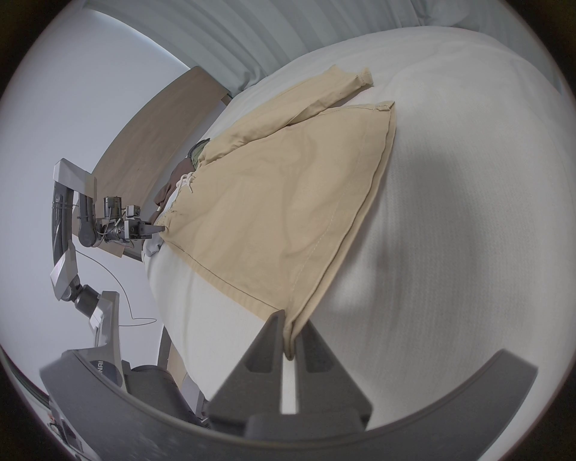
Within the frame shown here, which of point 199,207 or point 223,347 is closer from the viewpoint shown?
point 223,347

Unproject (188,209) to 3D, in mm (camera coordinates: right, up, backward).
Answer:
(-201, 45, -286)

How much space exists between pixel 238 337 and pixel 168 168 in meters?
1.123

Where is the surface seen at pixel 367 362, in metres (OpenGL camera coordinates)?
(0.049, -0.078, -0.070)

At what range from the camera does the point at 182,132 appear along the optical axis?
0.842 meters

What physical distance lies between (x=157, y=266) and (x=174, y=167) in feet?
2.630

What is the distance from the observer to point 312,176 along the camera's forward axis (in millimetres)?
133

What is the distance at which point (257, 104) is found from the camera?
1.484 feet

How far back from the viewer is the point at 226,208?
20.0cm

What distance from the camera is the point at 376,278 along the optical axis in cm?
8.8

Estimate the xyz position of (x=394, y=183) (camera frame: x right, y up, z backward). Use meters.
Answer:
(0.081, 0.037, -0.100)

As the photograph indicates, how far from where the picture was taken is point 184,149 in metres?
0.882

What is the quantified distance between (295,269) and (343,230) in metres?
0.044

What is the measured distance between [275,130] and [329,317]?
0.828 feet

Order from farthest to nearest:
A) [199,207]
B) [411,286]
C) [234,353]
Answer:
[199,207] → [234,353] → [411,286]

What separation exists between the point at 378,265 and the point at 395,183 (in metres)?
0.063

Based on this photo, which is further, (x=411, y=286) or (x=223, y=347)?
(x=223, y=347)

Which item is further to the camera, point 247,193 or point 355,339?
point 247,193

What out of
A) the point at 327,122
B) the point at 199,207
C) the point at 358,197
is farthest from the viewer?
the point at 199,207

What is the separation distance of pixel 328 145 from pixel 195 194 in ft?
0.896

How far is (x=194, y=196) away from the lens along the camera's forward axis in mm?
289

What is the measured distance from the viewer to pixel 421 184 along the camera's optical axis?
87 millimetres

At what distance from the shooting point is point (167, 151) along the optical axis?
790mm
